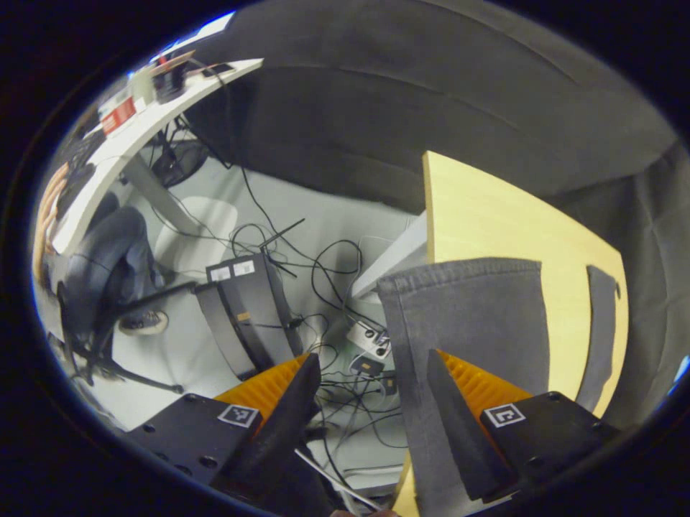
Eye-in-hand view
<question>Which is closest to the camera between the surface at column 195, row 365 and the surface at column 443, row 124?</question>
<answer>the surface at column 443, row 124</answer>
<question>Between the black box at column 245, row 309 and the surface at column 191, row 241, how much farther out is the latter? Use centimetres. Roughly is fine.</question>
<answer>roughly 54 centimetres</answer>
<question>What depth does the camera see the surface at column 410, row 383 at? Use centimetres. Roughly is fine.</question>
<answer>roughly 18 centimetres</answer>
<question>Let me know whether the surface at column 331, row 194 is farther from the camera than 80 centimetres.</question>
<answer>yes</answer>
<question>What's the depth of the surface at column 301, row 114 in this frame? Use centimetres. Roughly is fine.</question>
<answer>roughly 67 centimetres</answer>
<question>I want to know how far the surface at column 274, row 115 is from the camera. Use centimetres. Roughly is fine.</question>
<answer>roughly 69 centimetres</answer>
